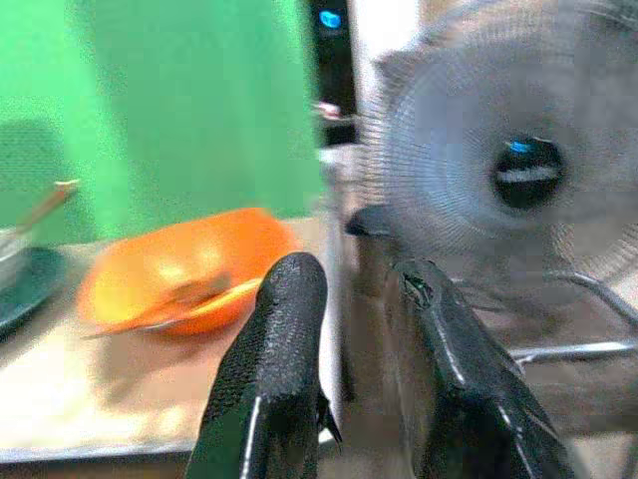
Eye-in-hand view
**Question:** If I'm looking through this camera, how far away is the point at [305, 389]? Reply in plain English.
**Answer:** Measured from the camera, the point at [305, 389] is 6.2 centimeters away.

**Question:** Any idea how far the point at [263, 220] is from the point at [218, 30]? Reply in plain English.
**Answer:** A string stretched from the point at [263, 220] to the point at [218, 30] would measure 21.5 centimeters.

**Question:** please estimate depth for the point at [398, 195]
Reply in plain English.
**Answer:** The z-distance from the camera to the point at [398, 195] is 60.3 centimeters.

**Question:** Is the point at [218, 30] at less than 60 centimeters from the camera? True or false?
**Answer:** true

